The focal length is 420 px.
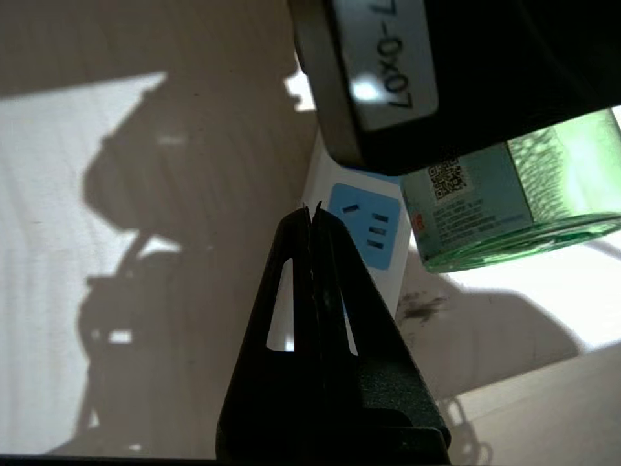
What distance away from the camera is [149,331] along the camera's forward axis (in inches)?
8.23

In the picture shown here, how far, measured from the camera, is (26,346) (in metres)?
0.193

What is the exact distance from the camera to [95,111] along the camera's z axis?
0.214 meters

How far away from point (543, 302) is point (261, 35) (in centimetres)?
22.9

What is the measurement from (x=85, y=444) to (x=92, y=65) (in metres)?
0.194

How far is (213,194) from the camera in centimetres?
22.5

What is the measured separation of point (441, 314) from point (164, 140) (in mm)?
181

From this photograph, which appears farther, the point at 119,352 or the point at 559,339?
the point at 559,339

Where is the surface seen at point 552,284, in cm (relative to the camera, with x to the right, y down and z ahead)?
(14.5, 3.1, 26.5)

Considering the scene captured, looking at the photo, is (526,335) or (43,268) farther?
(526,335)

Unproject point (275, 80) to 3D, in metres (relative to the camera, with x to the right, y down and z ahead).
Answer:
(-0.020, -0.086, 0.239)

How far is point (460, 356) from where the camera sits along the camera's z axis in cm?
24.6

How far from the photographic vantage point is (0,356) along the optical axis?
0.620 feet

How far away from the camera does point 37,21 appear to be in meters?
0.212

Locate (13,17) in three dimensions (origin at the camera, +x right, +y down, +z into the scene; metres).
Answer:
(-0.155, -0.113, 0.209)

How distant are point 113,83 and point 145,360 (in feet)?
0.480

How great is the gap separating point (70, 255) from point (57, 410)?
76 millimetres

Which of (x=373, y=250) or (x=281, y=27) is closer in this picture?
(x=373, y=250)

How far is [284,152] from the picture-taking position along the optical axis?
9.30 inches

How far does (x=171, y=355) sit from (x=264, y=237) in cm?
7.9

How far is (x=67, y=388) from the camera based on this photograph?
0.642ft
